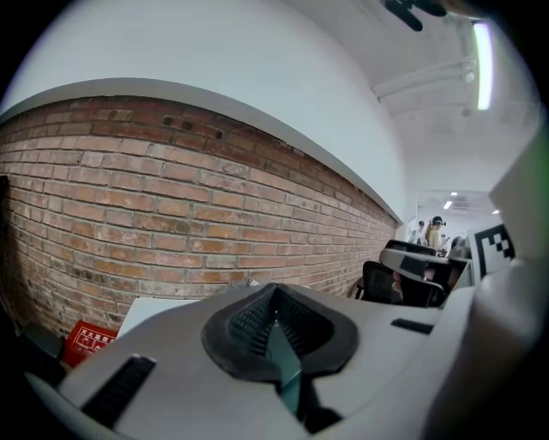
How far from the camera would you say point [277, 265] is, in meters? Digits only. 0.585
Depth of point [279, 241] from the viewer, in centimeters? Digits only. 57.9
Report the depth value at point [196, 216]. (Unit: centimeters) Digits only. 40.0
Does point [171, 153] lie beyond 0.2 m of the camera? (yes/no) yes
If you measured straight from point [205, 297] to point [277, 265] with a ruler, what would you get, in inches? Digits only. 13.3
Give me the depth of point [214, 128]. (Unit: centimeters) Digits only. 39.5
